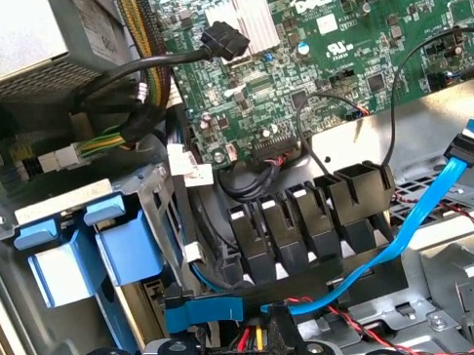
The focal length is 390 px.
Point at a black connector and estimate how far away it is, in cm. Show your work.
Location: (228, 44)
Opposite edges: (206, 30), (242, 54)
Size in the image = sqrt((242 - 206)**2 + (54 - 30)**2) = 43 px
True size ~ 2.4 cm
Depth = focal length * true size / size in the image = 390 * 2.4 / 43 = 21.8 cm
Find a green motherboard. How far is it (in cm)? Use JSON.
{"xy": [340, 43], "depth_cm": 28.6}
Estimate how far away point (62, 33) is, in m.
0.147
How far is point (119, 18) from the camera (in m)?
0.285
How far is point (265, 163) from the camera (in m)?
0.296
